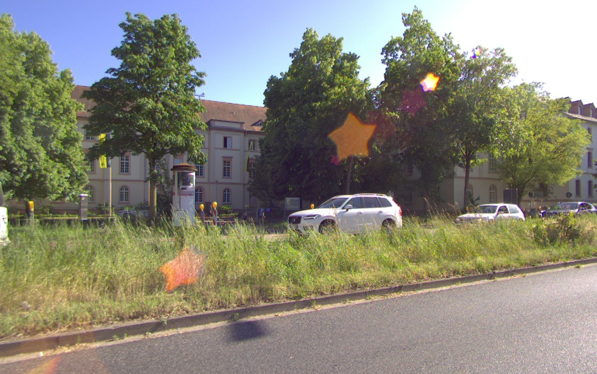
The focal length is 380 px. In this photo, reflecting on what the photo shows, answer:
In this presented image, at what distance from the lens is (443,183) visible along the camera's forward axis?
45323mm

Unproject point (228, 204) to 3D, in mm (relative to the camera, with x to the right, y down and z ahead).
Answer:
(-10178, 2442, 54548)

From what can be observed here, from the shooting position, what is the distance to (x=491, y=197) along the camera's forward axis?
155ft

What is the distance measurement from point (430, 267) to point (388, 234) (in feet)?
6.90

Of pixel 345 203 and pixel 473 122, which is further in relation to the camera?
pixel 473 122

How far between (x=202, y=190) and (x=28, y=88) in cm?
2667

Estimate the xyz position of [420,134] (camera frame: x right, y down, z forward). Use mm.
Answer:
(10005, -4099, 31343)

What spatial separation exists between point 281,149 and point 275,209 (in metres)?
5.40

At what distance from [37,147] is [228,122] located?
27.7 m

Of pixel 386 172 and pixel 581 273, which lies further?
pixel 386 172

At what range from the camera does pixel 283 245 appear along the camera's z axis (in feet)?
22.6

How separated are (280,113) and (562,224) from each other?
87.2ft

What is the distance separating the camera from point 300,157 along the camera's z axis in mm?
33720

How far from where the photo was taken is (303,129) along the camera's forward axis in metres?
30.7

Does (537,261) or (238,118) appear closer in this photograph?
(537,261)

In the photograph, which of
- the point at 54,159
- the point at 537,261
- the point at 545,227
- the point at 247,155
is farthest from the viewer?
the point at 247,155

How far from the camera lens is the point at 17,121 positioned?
109 feet

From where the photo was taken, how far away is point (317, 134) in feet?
92.5

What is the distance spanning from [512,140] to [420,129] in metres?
8.50

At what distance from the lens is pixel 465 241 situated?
7958 millimetres

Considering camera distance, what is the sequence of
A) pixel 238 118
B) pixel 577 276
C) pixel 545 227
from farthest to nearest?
pixel 238 118, pixel 545 227, pixel 577 276

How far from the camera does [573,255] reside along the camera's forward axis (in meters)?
9.38

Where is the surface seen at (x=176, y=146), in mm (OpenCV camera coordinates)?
(-7179, -2291, 22009)
